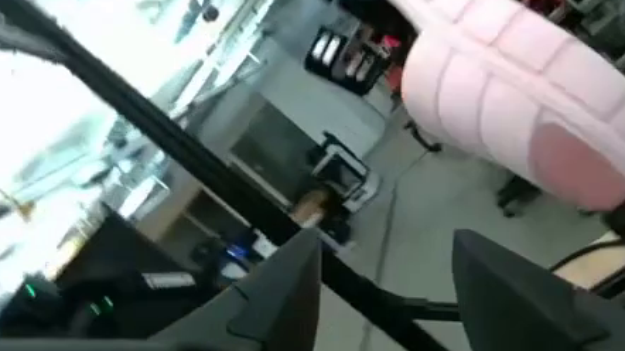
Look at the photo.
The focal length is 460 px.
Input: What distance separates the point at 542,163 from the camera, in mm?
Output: 159 millimetres
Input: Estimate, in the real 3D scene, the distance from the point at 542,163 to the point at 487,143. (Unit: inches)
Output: 0.9 inches
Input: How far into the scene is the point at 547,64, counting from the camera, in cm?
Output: 14.7 centimetres
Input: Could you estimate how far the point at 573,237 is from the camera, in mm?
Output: 2069 millimetres
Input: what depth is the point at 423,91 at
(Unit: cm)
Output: 19.0 centimetres
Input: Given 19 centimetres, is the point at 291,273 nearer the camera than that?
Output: Yes
